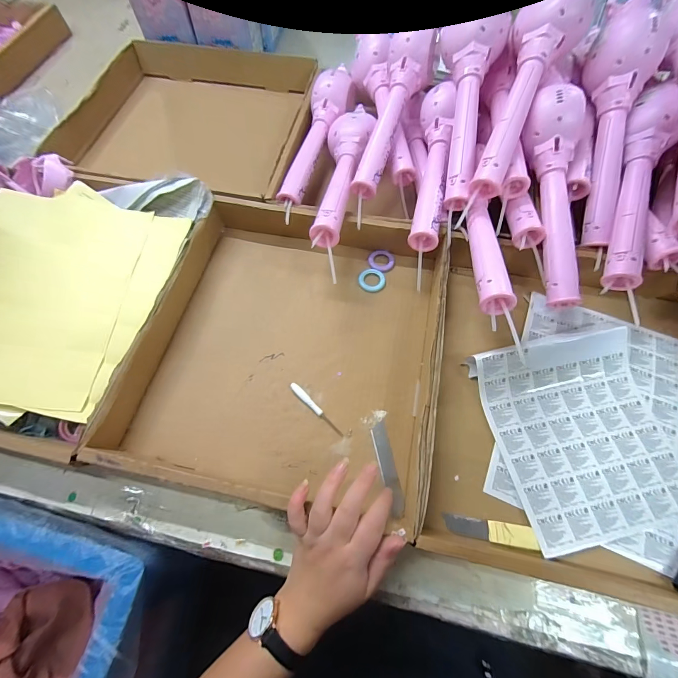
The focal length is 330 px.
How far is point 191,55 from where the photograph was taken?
667 mm

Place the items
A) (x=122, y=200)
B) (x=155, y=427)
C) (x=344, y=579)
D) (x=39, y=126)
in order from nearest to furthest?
1. (x=344, y=579)
2. (x=155, y=427)
3. (x=122, y=200)
4. (x=39, y=126)

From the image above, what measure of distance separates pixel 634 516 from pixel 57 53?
1.325 meters

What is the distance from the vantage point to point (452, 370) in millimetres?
422

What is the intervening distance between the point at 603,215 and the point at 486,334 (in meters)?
0.211

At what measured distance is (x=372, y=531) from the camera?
291 mm

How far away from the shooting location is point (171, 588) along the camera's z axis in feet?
1.380

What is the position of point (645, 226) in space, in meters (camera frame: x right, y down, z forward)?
(0.369, -0.136, 0.401)

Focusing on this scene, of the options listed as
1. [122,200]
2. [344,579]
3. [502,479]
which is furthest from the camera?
[122,200]

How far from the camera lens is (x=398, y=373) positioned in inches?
16.54

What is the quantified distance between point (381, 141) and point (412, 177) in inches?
2.59

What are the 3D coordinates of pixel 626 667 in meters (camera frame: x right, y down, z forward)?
(0.259, 0.295, 0.300)

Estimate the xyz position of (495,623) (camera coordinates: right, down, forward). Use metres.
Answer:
(0.150, 0.272, 0.318)

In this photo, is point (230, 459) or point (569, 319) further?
point (569, 319)

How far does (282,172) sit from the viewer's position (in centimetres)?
51.1

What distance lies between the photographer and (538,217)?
1.395 ft

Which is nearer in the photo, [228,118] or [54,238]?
[54,238]

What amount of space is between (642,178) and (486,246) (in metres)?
0.221

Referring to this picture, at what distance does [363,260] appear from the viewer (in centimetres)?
49.6

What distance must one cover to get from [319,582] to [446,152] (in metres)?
0.529

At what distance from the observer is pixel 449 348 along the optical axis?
1.435 feet

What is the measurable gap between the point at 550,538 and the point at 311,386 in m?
0.295
